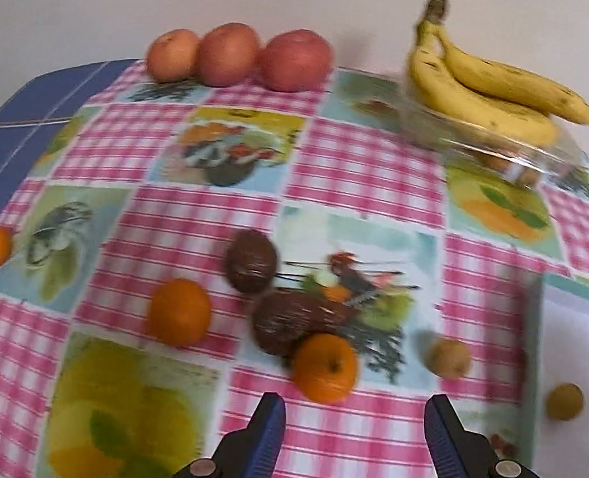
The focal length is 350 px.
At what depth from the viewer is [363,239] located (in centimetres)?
24.2

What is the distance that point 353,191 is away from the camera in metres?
0.266

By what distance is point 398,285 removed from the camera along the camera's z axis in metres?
0.223

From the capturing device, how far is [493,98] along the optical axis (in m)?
0.286

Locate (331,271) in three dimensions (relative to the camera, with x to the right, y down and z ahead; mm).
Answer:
(24, 21, 228)

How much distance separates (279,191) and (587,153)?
434 millimetres

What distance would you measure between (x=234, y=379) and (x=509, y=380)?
174 millimetres

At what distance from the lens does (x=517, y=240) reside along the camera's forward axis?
243 mm

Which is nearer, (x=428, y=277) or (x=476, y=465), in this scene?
(x=476, y=465)

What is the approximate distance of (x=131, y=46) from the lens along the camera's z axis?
43.8 centimetres

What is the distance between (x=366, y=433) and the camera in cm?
16.6

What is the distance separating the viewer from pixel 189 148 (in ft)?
0.977

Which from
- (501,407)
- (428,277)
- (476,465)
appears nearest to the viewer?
(476,465)

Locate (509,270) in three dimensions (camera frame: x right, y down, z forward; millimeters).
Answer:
(160, 18, 227)

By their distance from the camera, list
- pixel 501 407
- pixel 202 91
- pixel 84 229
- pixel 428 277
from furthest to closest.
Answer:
pixel 202 91, pixel 84 229, pixel 428 277, pixel 501 407

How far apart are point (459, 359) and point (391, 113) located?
0.896 ft

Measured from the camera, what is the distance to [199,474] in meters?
0.065

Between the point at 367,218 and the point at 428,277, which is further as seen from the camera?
the point at 367,218

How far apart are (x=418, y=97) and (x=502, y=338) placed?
206mm

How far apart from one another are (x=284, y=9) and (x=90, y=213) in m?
0.320

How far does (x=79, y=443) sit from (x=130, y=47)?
516mm

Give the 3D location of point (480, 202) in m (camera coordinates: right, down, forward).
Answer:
(0.155, -0.036, 0.268)

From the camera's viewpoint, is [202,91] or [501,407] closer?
[501,407]
